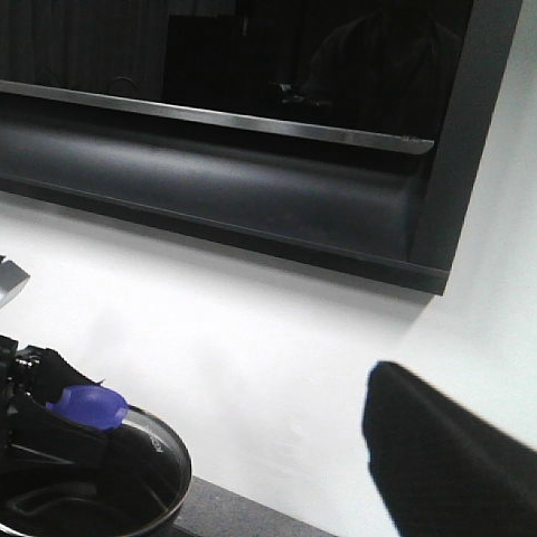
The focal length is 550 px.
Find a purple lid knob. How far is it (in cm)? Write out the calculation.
Location: (97, 407)
Edges: (61, 395), (125, 416)
Span in the image = sqrt((125 - 61)^2 + (416 - 395)^2) = 67 px
True span ≈ 5.5 cm
Distance = focal length * true span / span in the image = 550 * 5.5 / 67 = 45.1 cm
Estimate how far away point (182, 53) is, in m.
0.579
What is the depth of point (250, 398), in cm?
65.3
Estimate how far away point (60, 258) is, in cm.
73.4
